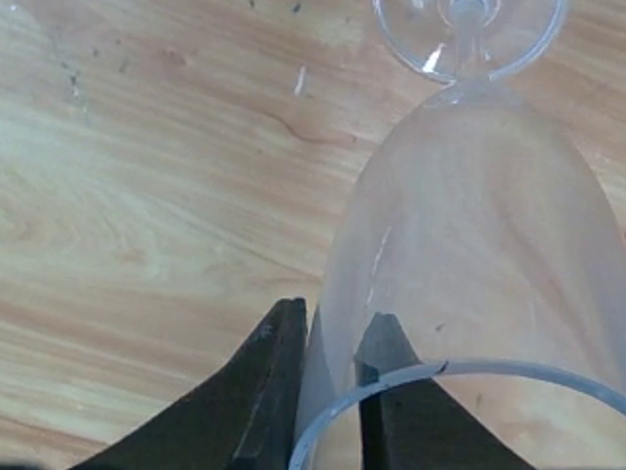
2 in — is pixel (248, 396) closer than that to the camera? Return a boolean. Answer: False
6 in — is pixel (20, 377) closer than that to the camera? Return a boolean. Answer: False
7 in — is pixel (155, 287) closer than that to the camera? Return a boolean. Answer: False
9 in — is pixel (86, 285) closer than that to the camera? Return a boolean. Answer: False
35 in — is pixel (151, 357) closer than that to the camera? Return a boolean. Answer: True
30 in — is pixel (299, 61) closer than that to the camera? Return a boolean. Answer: True
